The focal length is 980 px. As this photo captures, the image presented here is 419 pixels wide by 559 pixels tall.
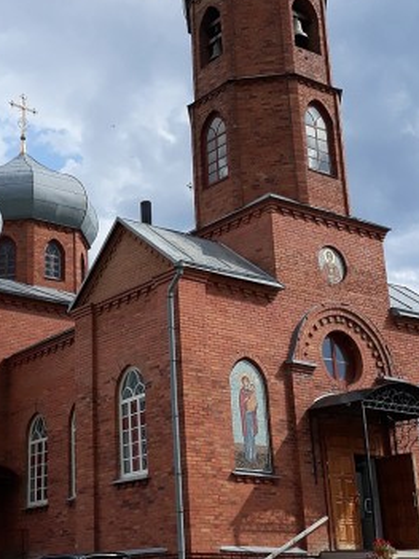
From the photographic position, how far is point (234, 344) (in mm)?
18143

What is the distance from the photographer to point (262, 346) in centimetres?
1860

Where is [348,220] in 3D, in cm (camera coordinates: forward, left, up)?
(2091, -289, 124)

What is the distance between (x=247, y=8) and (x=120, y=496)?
11003 mm

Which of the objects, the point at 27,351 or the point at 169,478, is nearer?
the point at 169,478

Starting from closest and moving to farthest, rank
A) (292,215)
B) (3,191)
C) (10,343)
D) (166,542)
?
1. (166,542)
2. (292,215)
3. (10,343)
4. (3,191)

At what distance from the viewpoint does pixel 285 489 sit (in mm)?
18002

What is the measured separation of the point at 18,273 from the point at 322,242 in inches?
462

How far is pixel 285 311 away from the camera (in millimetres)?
19248

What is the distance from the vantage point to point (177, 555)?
1633 centimetres

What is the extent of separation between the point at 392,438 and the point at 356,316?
2568 mm

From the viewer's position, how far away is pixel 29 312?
24.3 metres

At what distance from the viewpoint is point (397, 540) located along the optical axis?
1939 centimetres

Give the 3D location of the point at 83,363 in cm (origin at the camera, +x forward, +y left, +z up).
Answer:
(1964, 254, -170)

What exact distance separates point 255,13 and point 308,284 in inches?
251

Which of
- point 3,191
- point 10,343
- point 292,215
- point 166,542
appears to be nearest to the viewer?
point 166,542

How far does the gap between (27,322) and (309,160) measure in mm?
8144

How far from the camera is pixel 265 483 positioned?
17.7 meters

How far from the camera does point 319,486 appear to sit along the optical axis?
18.4 meters

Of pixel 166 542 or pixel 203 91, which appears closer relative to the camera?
pixel 166 542

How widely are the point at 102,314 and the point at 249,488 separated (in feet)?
15.2

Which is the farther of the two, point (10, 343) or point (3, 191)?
point (3, 191)

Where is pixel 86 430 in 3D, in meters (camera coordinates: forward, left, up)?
(19.07, 2.40, -2.96)
